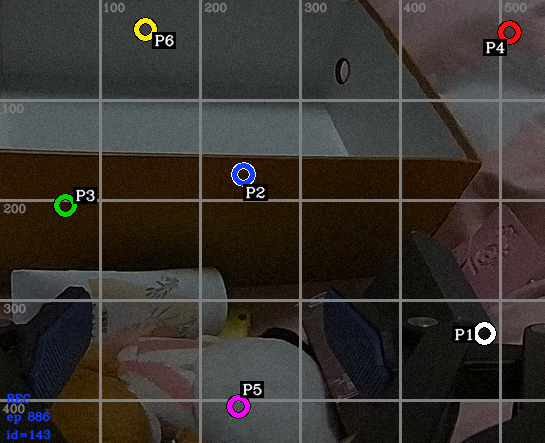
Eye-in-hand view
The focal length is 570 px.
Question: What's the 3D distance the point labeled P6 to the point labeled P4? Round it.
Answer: 28 centimetres

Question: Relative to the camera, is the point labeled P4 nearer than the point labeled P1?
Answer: No

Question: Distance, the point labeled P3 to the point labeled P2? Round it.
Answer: 8 centimetres

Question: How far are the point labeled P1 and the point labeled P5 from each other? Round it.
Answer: 13 centimetres

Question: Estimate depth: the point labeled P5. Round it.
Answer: 23 centimetres

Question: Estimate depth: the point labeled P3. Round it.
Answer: 25 centimetres

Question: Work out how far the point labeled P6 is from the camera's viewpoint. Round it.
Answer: 42 centimetres

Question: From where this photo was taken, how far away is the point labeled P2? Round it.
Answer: 27 centimetres

